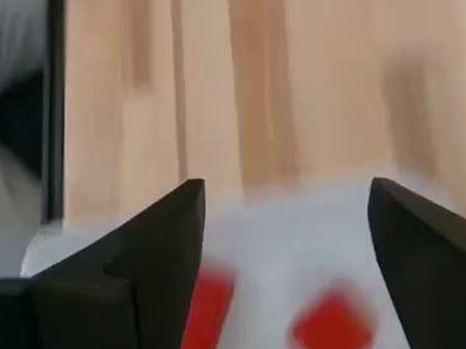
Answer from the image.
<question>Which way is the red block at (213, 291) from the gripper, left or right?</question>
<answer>Left</answer>
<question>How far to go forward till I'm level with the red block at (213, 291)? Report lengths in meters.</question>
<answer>About 0.09 m</answer>
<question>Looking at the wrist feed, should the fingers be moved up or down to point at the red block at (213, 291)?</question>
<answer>Down</answer>
